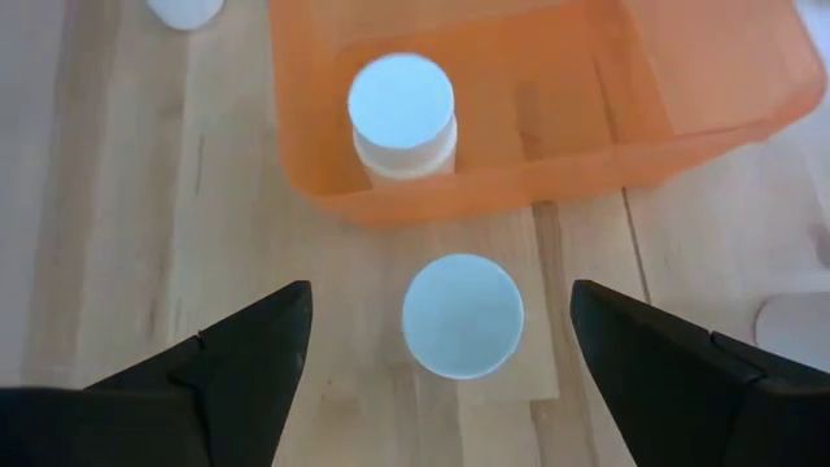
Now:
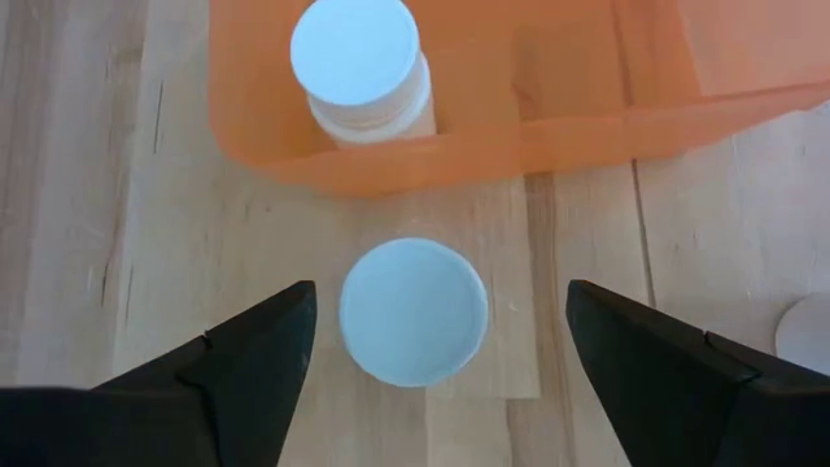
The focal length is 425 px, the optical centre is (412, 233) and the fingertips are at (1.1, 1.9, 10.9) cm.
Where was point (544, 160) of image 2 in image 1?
[550, 189]
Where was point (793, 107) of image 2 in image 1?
[748, 140]
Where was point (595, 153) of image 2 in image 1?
[593, 183]
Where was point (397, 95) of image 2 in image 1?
[436, 140]
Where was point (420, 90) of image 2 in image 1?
[452, 137]
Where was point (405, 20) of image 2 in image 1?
[443, 83]
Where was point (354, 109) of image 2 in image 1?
[403, 151]
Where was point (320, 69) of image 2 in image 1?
[374, 120]
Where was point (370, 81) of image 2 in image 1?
[415, 128]
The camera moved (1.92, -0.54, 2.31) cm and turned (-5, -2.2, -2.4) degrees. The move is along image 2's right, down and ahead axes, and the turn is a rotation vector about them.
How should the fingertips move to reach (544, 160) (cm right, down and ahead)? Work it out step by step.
In image 1: (550, 189)
Lens distortion: small
Corrected for the turn = (550, 189) rotated by (5, 2.2, 2.4) degrees = (573, 157)
Disparity in x = 573 - 544 = 29 px
Pixels from centre = 573 - 412 = 161 px
Depth = (focal length * move right - pixels from centre * move ahead) / disparity = (425 * 1.92 - 161 * 2.31) / 29 = (816 - 371.91) / 29 = 444.09 / 29 = 15.3 cm
Right of the camera = (x - centre x) * depth / focal length = (544 - 412) * 15.3 / 425 = 4.8 cm
Down from the camera = (y - centre y) * depth / focal length = (160 - 233) * 15.3 / 425 = -2.6 cm
Offset = (right, down, depth) - fingertips = (4.8, -2.6, 15.3) - (1.1, 1.9, 10.9) = (3.7, -4.5, 4.4) cm
Between the fingers? no
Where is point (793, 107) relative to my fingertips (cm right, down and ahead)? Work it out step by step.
In image 1: (748, 140)
Lens distortion: small
Corrected for the turn = (748, 140) rotated by (5, 2.2, 2.4) degrees = (788, 112)
Disparity in x = 788 - 793 = -5 px, too small to triangulate
Estimated depth ≈ 12.0 cm
Right of the camera = (x - centre x) * depth / focal length = (793 - 412) * 12.0 / 425 = 10.8 cm
Down from the camera = (y - centre y) * depth / focal length = (107 - 233) * 12.0 / 425 = -3.6 cm
Offset = (right, down, depth) - fingertips = (10.8, -3.6, 12.0) - (1.1, 1.9, 10.9) = (9.7, -5.5, 1.1) cm
Between the fingers? no
